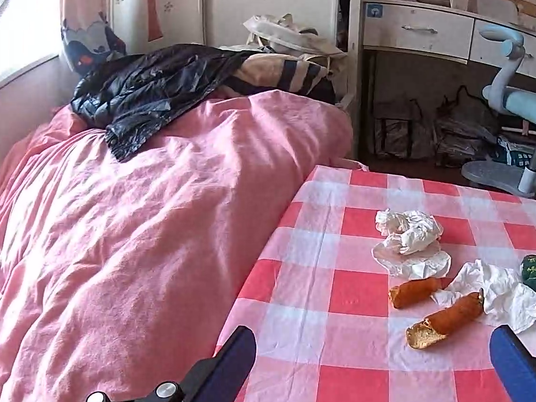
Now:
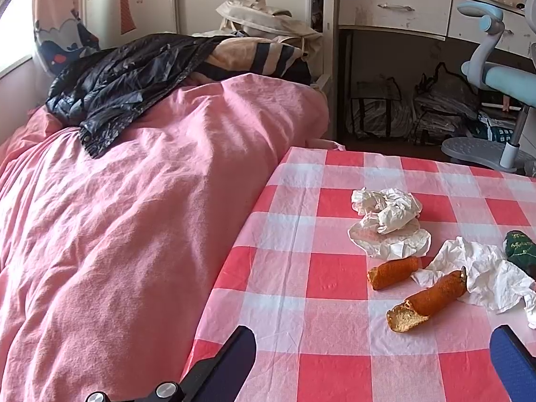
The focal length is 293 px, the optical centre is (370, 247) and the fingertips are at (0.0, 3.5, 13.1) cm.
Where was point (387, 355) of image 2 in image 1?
[404, 370]
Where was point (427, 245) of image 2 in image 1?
[447, 266]
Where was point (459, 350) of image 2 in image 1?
[474, 368]
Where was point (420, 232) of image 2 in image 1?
[440, 253]
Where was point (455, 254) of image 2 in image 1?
[473, 277]
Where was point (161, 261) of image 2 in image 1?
[186, 268]
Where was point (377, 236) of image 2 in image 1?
[399, 257]
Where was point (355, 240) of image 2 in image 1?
[378, 259]
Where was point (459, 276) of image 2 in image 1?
[477, 298]
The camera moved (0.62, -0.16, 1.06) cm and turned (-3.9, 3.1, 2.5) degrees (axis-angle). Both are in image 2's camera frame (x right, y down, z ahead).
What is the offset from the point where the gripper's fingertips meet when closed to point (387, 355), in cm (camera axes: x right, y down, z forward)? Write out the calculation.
Same point in image 1: (404, 370)
Lens distortion: too large to triangulate
Estimated depth ≈ 22.1 cm
Right of the camera ≈ 1.3 cm
Down from the camera ≈ 8.6 cm
From the fingertips = (right, down, depth) - fingertips = (1.3, 8.6, 22.1) - (0.0, 3.5, 13.1) = (1.3, 5.1, 9.0) cm
Would the fingertips close on that exact spot? no
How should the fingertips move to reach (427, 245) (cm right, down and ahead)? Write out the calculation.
Same point in image 1: (447, 266)
Lens distortion: small
With the camera's turn undone = (447, 266) rotated by (3.9, -3.1, -2.5) degrees = (430, 243)
Parallax in x = 430 - 427 = 3 px, too small to triangulate
Estimated depth ≈ 29.7 cm
Right of the camera = (x - centre x) × depth / focal length = (427 - 370) × 29.7 / 293 = 5.8 cm
Down from the camera = (y - centre y) × depth / focal length = (245 - 247) × 29.7 / 293 = -0.2 cm
From the fingertips = (right, down, depth) - fingertips = (5.8, -0.2, 29.7) - (0.0, 3.5, 13.1) = (5.8, -3.7, 16.6) cm
Would the fingertips close on that exact spot? no
